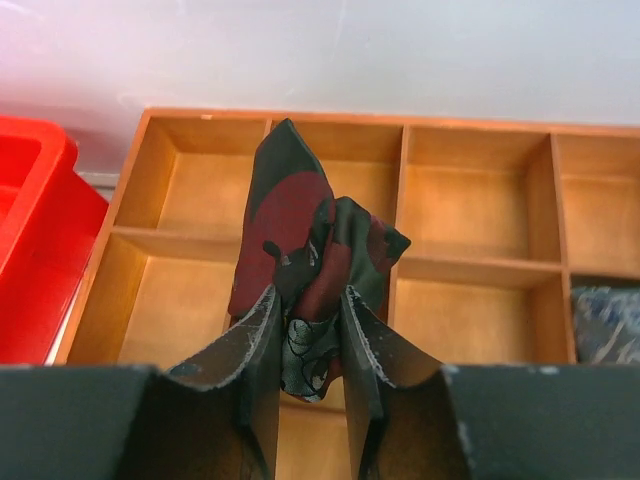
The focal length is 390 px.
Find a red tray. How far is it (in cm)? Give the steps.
Position in the image: (52, 214)
Edges: (53, 124), (53, 341)
Span in the image = 341 - 124 = 217 px
Real span: about 13.6 cm
Depth = focal length * real span / span in the image = 390 * 13.6 / 217 = 24.4 cm
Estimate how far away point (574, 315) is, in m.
0.183
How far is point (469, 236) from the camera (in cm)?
25.1
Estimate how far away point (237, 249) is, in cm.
22.2
